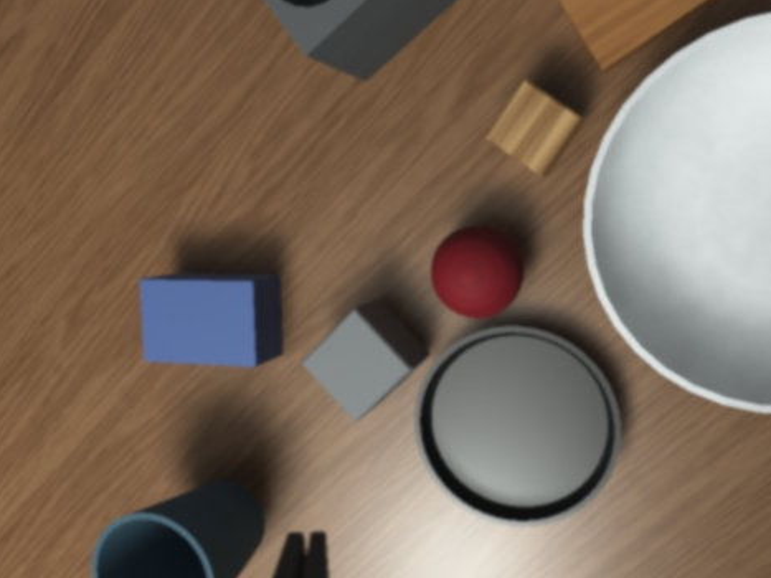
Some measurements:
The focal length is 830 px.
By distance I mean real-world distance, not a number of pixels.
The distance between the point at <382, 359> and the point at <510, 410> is 71 millimetres.
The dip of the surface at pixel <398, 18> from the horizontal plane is 90°.
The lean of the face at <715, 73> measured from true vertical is 39°.
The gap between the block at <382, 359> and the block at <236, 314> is 26 millimetres.
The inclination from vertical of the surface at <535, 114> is 90°.
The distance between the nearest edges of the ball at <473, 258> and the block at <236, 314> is 86 millimetres.
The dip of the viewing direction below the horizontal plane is 72°.
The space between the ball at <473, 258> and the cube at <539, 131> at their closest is 30 millimetres.
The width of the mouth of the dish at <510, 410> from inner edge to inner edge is 92 millimetres.
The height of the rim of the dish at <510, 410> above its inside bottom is 11 millimetres.
